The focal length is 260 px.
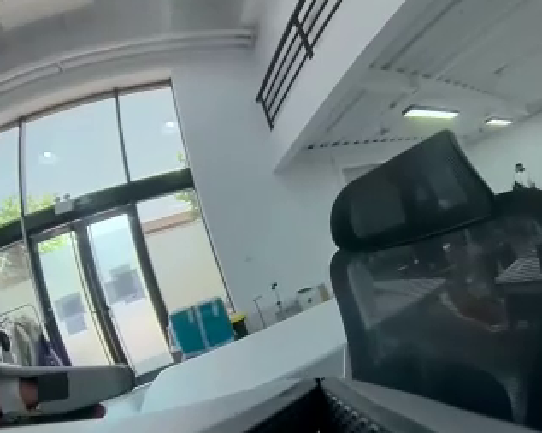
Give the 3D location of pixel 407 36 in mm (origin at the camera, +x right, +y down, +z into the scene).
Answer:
(1253, -1829, 2119)

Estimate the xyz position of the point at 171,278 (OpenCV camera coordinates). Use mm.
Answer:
(-1535, 906, 3879)

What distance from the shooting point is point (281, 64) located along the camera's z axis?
3498 mm

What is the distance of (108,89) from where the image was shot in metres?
4.208

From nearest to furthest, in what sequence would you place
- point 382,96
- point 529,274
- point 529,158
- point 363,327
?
point 529,274 → point 363,327 → point 382,96 → point 529,158

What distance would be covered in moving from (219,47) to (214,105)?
48.87 inches

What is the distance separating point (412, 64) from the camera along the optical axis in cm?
255.8

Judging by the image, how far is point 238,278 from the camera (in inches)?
149.18

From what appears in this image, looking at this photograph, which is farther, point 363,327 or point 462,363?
point 363,327

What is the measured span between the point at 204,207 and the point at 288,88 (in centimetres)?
209.2

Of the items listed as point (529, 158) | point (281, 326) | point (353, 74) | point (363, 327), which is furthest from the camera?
point (529, 158)

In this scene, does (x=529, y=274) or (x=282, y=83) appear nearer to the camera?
(x=529, y=274)

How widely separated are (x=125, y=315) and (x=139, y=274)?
2.145 feet

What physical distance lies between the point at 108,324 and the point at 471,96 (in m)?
6.582

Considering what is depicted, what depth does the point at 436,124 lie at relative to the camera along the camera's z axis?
4324mm

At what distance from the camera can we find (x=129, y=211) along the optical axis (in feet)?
13.051

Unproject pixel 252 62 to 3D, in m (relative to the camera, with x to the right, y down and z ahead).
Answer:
(-0.418, -2.861, 4.633)

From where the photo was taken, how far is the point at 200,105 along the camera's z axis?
424.9cm

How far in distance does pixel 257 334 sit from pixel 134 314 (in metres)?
3.350

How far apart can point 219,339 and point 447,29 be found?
392.6cm

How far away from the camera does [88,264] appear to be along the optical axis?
365.1 centimetres

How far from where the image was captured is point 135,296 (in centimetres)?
371.9

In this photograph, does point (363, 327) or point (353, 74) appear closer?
point (363, 327)
